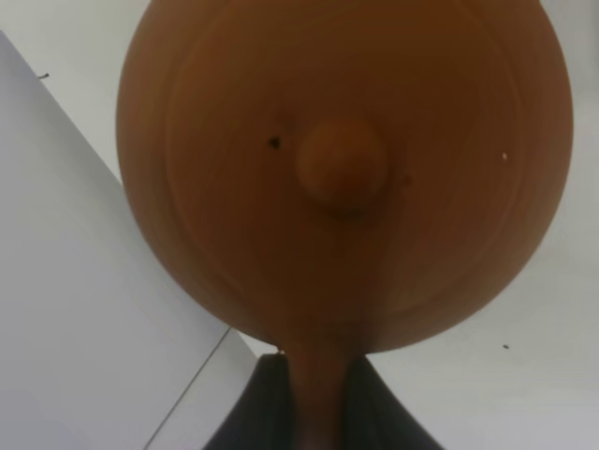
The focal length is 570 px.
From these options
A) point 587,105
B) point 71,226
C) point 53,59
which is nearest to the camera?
point 587,105

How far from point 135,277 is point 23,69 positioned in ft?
0.533

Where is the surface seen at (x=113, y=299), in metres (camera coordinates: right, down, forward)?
(-0.130, 0.054, 0.403)

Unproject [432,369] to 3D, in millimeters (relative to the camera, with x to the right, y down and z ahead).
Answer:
(80, 87, 339)

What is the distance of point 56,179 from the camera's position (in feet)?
1.149

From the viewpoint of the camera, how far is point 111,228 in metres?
0.388

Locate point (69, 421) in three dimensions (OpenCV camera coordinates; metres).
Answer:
(-0.159, 0.138, 0.400)

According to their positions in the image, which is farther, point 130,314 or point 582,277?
point 130,314

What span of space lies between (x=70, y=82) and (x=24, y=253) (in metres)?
0.116

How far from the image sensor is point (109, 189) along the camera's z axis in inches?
14.65

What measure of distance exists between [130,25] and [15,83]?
0.110m

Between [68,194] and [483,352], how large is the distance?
0.862 ft

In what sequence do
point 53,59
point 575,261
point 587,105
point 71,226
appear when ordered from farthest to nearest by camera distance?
1. point 71,226
2. point 53,59
3. point 575,261
4. point 587,105

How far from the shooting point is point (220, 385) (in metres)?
0.486

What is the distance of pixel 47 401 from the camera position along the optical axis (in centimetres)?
38.9

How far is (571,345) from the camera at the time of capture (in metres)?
0.275

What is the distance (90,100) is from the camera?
306 mm

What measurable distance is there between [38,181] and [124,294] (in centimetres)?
10.5

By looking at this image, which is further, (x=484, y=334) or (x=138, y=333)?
(x=138, y=333)

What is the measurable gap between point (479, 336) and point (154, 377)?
0.255 m

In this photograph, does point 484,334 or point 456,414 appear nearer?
point 484,334

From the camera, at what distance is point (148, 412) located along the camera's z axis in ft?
1.447

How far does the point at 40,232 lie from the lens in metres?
0.355
